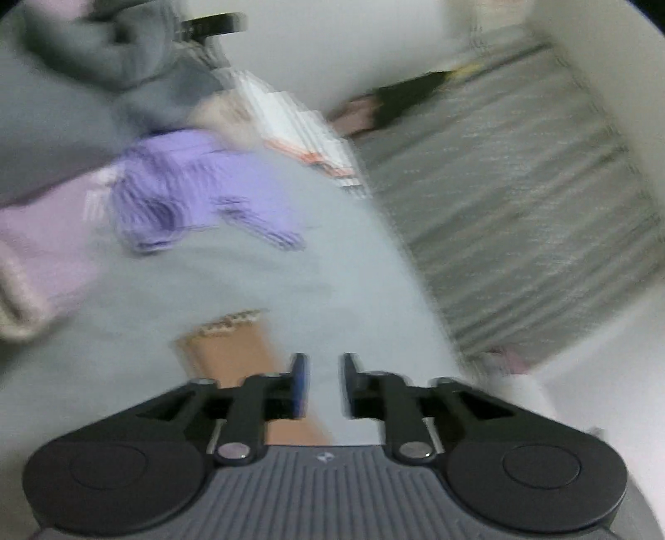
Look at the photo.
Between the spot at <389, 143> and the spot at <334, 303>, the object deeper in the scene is the spot at <389, 143>.
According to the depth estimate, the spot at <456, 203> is 2.11 m from the camera.
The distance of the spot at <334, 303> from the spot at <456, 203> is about 2.00 m.
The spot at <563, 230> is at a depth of 1.81 m.
